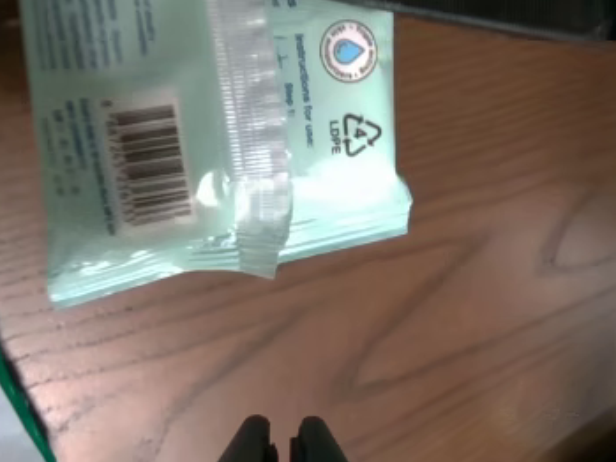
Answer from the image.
Query: Would the teal packet at (150, 48) appear on the left or right if this photo were shown unmirrored?
A. left
B. right
Result: A. left
Query: Suppose the picture is drawn on a screen starting at its top row. Which shows up first, the teal packet at (150, 48) or the barcode?
A. the teal packet
B. the barcode
Result: A. the teal packet
